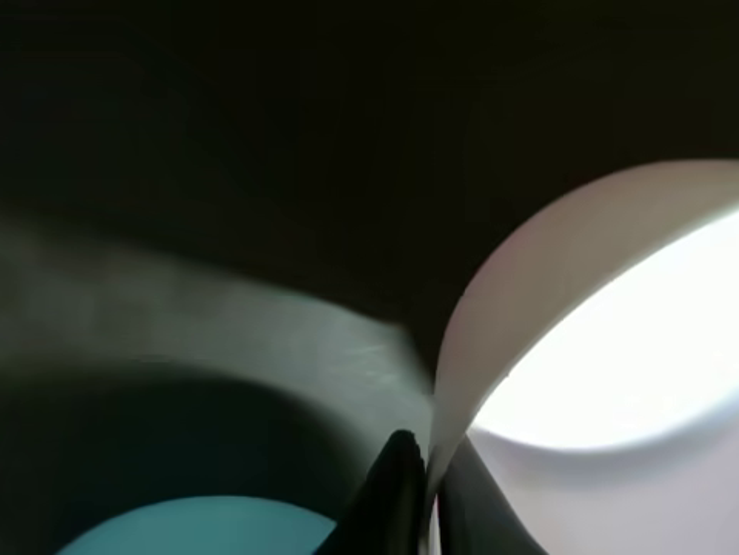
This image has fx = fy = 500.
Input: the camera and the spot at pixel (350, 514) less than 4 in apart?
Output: Yes.
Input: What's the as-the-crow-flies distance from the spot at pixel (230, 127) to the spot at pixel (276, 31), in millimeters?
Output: 19
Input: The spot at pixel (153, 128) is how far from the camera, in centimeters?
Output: 9.4
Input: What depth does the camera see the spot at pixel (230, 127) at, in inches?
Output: 3.7
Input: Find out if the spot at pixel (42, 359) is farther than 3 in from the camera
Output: Yes.
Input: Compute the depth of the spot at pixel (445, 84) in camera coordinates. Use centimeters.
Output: 9.2
